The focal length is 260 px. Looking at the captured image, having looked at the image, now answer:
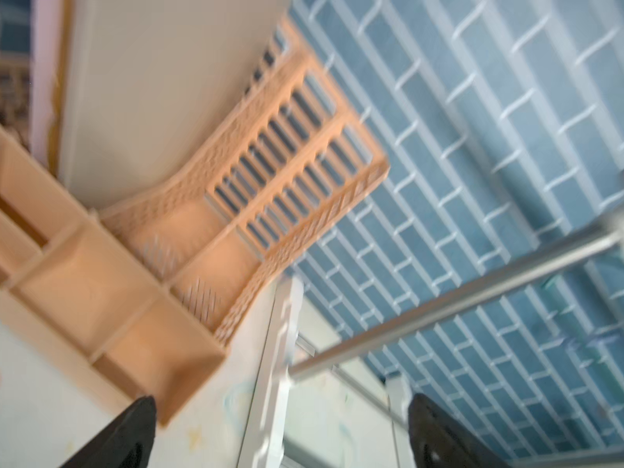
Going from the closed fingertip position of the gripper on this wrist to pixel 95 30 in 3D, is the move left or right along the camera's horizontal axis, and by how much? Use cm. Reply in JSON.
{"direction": "left", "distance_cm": 11.6}

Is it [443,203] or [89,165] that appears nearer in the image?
[89,165]

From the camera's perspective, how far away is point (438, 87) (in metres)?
0.382

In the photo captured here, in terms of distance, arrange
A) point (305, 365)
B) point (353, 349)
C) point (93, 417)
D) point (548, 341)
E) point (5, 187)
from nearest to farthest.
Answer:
point (5, 187)
point (93, 417)
point (353, 349)
point (305, 365)
point (548, 341)

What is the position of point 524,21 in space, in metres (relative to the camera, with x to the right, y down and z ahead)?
(0.237, -0.224, 0.343)

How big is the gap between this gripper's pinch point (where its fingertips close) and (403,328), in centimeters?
20.4

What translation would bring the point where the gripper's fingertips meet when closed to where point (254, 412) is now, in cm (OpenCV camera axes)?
(-6.2, 15.5, 22.1)

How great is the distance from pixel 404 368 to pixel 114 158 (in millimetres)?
671

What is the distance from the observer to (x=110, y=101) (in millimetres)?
188

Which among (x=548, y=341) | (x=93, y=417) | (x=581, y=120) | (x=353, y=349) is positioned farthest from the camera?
(x=548, y=341)

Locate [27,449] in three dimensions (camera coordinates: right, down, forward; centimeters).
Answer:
(-21.0, 14.8, 15.9)

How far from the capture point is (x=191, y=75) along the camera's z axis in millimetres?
240

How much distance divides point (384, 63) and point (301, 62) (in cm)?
13.5

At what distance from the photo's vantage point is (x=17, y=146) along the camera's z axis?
0.159 meters

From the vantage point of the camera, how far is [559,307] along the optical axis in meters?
0.506

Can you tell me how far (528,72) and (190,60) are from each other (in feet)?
1.292

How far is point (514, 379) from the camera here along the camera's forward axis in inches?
23.28

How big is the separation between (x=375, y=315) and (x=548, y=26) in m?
0.465

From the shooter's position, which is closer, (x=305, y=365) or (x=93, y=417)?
(x=93, y=417)

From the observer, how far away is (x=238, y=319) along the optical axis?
0.984 feet

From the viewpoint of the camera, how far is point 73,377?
195mm

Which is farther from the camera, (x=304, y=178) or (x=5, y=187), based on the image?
(x=304, y=178)

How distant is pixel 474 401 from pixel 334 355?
21.44 inches

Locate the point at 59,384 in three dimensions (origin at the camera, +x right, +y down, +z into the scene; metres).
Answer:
(-0.214, 0.119, 0.190)

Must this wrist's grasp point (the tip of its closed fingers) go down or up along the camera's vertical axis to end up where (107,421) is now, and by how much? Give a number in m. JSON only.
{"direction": "down", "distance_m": 0.100}

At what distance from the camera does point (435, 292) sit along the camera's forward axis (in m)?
0.530

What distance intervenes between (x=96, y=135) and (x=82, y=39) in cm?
7.5
